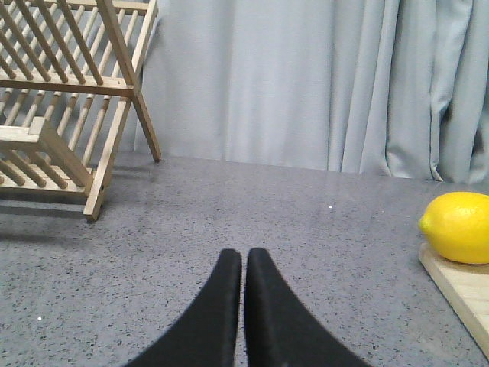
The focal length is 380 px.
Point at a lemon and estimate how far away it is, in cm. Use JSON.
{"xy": [454, 222], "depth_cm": 31.9}
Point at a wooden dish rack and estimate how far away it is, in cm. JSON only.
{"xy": [75, 86], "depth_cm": 48.9}
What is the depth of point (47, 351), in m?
0.24
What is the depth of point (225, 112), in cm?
72.1
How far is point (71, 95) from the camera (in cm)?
55.2
